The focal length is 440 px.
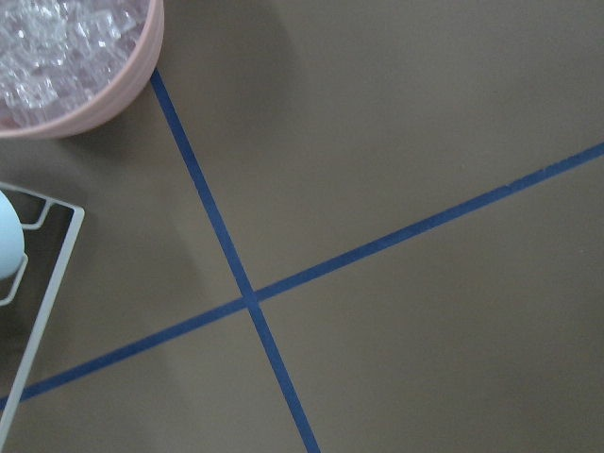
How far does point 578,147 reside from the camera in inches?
14.32

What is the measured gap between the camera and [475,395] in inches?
14.04

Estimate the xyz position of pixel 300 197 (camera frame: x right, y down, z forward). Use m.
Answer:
(-0.002, -0.026, 0.366)

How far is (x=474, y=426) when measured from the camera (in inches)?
14.01

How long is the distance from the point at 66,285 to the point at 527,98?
414 mm

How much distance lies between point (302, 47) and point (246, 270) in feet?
0.63

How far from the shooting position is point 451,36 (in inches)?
14.52

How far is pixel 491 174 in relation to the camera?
36.4cm

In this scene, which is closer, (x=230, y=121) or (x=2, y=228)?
(x=2, y=228)

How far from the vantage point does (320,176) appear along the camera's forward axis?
36.6 cm

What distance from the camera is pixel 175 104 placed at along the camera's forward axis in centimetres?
37.0

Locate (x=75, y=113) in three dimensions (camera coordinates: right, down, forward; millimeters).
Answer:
(-144, -73, 279)

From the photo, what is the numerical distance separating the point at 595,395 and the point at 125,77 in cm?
43.2

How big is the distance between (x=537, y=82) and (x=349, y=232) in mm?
201

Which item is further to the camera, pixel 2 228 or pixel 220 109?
pixel 220 109

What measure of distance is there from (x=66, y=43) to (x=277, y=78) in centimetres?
16.0

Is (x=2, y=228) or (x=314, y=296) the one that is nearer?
(x=2, y=228)

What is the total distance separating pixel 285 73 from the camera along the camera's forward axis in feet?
1.21

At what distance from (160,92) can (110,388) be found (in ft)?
0.82

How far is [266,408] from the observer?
359 millimetres

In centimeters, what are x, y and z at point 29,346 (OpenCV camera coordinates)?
(-22.5, 9.7, 36.1)
